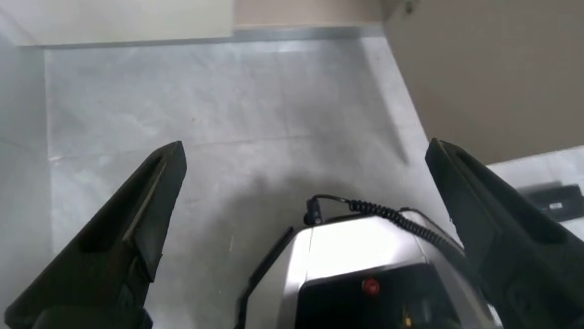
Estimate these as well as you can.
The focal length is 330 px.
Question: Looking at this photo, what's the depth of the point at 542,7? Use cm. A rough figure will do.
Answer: 48

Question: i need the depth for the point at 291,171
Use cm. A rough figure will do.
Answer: 85

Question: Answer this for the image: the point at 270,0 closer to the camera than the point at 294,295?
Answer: nope

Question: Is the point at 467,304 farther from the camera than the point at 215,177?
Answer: nope

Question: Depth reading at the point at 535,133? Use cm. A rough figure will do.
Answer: 55

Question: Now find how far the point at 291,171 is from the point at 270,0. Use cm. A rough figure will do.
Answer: 41

